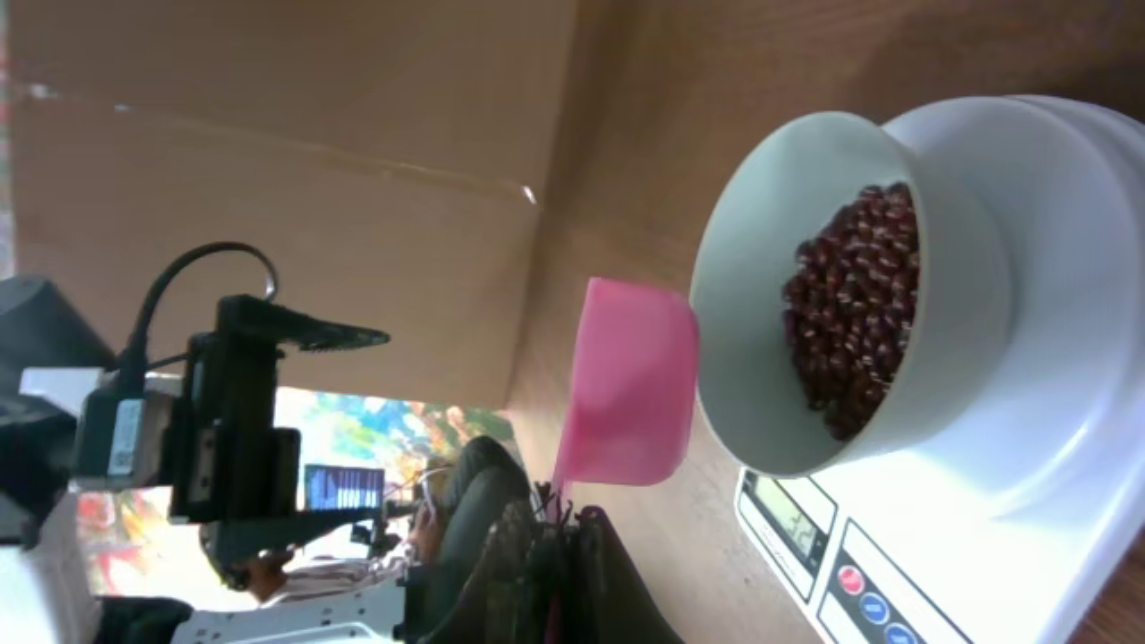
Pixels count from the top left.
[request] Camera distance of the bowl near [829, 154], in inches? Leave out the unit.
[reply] 8.1
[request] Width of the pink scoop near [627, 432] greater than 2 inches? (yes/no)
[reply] no
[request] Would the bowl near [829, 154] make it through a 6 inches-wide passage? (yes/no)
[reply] yes
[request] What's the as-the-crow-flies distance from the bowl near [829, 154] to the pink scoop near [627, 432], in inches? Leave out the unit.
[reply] 5.9
